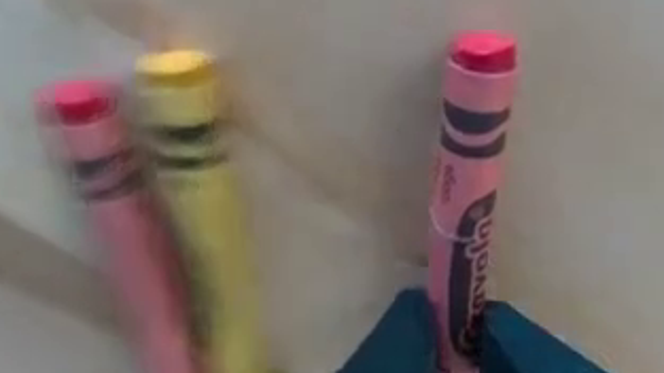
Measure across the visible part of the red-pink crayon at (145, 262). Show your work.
Real size: about 1.0 cm
Opposite edges: (109, 275), (173, 253)
Apparent size = sqrt((173 - 109)^2 + (275 - 253)^2) = 68 px
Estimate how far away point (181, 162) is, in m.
0.094
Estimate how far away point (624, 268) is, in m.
0.108
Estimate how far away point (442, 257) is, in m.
0.099
